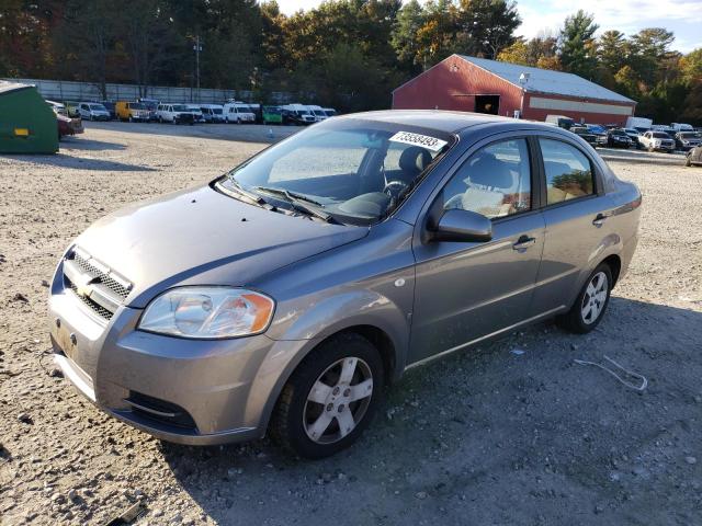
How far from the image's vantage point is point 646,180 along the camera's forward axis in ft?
63.5

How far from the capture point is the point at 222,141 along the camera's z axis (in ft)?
91.7

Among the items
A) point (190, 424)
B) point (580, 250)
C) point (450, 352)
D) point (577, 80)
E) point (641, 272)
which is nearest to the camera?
point (190, 424)

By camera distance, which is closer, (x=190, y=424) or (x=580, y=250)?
(x=190, y=424)

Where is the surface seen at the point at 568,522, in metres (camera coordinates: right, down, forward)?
(1.05, 1.26, 2.78)

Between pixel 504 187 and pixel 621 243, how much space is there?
178 cm

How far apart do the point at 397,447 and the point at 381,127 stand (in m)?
2.10

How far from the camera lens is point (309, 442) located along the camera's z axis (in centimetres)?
296

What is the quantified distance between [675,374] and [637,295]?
1.94 m

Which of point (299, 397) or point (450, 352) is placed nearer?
point (299, 397)

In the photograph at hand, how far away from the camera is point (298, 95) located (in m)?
64.4

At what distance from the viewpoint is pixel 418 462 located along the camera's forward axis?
3133 mm

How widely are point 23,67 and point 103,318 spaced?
65.9 m

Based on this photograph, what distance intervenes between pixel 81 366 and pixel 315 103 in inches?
2550

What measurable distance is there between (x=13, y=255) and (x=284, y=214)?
13.9ft

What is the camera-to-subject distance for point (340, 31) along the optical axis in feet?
239

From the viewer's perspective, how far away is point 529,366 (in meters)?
4.36

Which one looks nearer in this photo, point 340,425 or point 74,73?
point 340,425

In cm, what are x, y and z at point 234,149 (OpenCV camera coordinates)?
(-478, -464, 2350)

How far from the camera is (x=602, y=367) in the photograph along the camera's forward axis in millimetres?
4441

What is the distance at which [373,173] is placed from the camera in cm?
371

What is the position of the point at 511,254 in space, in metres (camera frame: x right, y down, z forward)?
(1.06, -0.05, 3.80)

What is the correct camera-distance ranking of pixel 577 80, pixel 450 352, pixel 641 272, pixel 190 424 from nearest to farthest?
1. pixel 190 424
2. pixel 450 352
3. pixel 641 272
4. pixel 577 80
